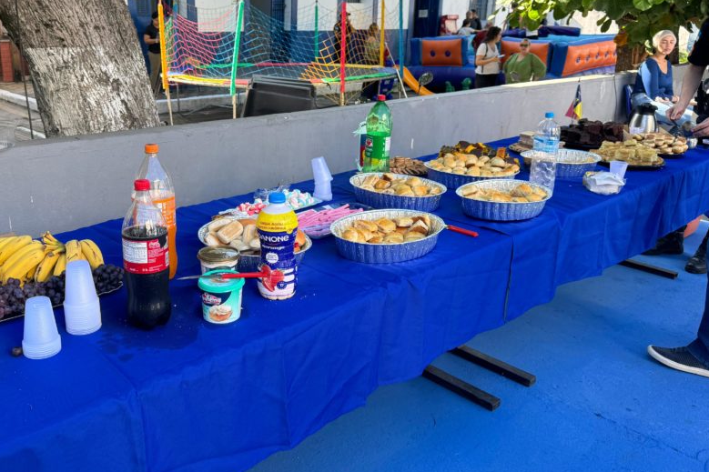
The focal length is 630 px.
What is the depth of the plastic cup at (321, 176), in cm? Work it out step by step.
Edges: (321, 156), (323, 201)
Actual size ≈ 20.2 cm
Size in pixels = √((323 − 321)² + (201 − 156)²) = 45 px
Distance from the camera = focal length × actual size / size in pixels = 630 × 20.2 / 45 = 282.8 cm
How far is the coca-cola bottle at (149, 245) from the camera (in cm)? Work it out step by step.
Edges: (142, 178), (148, 329)
Actual size ≈ 39.3 cm
Size in pixels = √((148 − 142)² + (329 − 178)²) = 151 px
Distance from the camera = focal length × actual size / size in pixels = 630 × 39.3 / 151 = 164.0 cm
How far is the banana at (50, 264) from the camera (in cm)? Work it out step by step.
Edges: (57, 251), (38, 282)
Actual size ≈ 10.9 cm
Size in pixels = √((57 − 38)² + (282 − 251)²) = 36 px
Distance from the camera = focal length × actual size / size in pixels = 630 × 10.9 / 36 = 190.8 cm
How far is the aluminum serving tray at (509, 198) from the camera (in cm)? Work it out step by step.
Edges: (456, 194), (551, 194)
Actual size ≈ 38.9 cm
Size in pixels = 551 − 456 = 95 px
Distance from the camera = focal length × actual size / size in pixels = 630 × 38.9 / 95 = 258.0 cm
